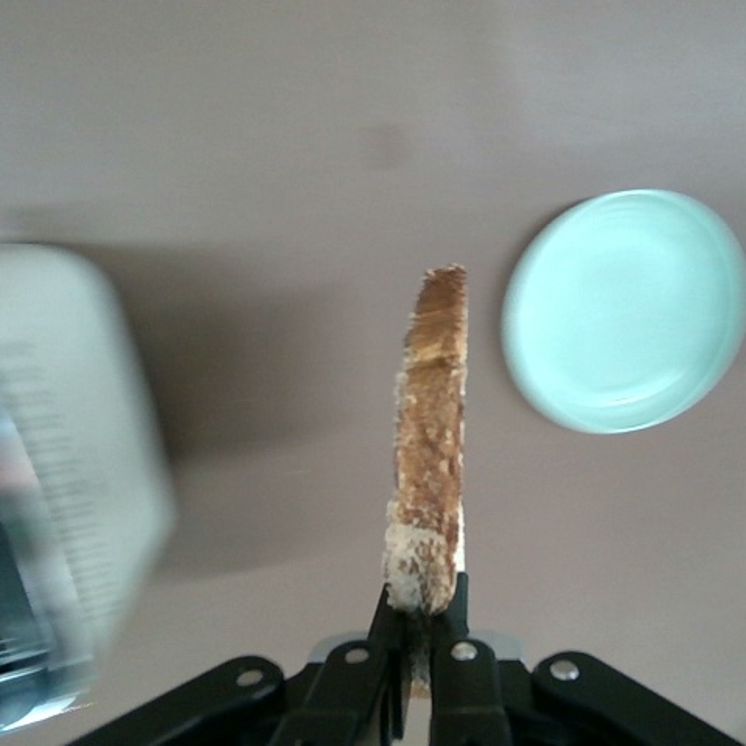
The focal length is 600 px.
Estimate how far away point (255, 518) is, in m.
0.503
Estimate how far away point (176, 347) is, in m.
0.450
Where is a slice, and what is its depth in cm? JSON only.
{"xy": [423, 540], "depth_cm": 12.9}
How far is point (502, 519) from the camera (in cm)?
54.8
